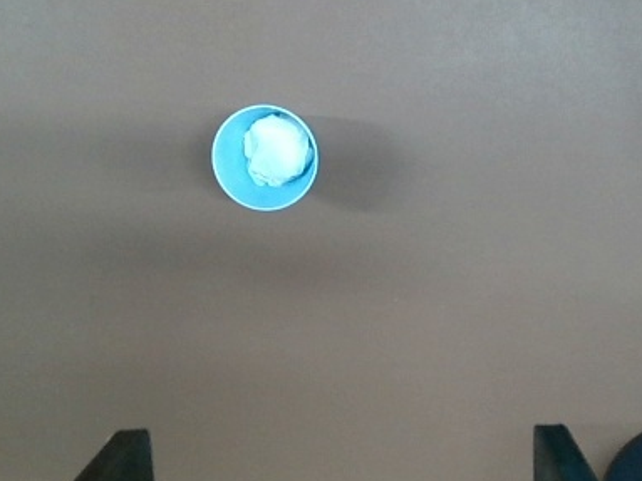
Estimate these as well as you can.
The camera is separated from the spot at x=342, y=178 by 0.546 meters.
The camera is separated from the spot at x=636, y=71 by 0.492 meters.
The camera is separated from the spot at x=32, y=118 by 0.565 meters.
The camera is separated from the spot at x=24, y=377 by 0.628 meters.
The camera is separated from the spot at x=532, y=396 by 0.573 meters.
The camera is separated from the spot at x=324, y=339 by 0.584 meters.
